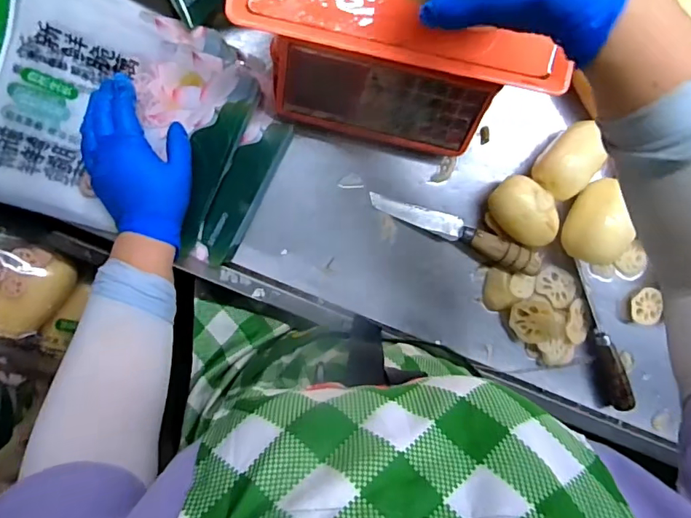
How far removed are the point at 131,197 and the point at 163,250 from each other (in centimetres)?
6.5

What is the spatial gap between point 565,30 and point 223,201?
14.09 inches

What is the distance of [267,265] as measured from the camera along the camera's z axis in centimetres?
54.5

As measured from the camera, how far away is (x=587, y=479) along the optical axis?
24.4cm

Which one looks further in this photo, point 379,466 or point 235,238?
point 235,238

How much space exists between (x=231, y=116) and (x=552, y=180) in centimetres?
35.1

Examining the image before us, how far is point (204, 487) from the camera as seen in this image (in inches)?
9.58

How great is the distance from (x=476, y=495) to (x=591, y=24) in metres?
0.253

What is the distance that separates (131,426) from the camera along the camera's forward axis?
39.0 cm

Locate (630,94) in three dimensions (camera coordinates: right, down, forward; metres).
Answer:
(0.161, -0.092, 0.273)

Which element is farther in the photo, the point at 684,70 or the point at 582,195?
the point at 582,195

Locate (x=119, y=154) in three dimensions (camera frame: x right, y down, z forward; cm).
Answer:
(-21.3, -9.8, 45.8)

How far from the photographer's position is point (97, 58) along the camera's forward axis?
494mm

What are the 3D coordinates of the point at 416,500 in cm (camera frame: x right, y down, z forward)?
(3.4, 11.6, 22.8)

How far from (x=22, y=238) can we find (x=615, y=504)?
600 millimetres

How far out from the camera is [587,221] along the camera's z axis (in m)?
0.530

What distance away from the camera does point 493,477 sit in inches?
9.28

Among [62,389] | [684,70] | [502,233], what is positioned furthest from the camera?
[502,233]

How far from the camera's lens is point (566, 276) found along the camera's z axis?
0.574 m

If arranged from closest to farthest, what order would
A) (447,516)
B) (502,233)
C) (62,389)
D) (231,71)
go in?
(447,516) < (62,389) < (231,71) < (502,233)

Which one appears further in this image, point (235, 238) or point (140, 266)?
point (235, 238)

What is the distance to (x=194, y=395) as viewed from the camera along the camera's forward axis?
52.1 cm

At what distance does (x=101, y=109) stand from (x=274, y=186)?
0.180 m
